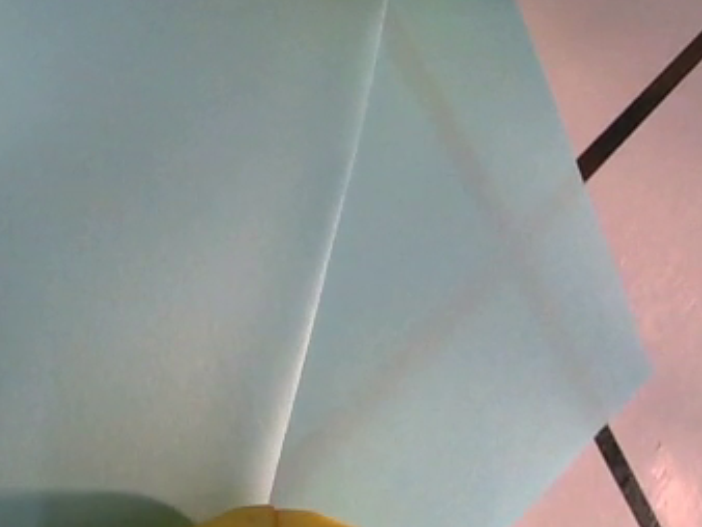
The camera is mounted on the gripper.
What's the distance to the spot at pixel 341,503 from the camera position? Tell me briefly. Somewhere near 103 millimetres.
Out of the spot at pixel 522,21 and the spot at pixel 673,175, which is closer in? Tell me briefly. The spot at pixel 522,21, I think.
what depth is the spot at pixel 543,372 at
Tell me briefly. The depth is 125 millimetres.
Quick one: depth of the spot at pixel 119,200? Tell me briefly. Maybe 85 millimetres.
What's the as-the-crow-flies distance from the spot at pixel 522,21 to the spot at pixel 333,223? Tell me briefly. I get 46 millimetres.
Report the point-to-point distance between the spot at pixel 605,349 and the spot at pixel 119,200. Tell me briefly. Around 83 millimetres, point to point.
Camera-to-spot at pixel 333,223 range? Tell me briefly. Its depth is about 102 millimetres.
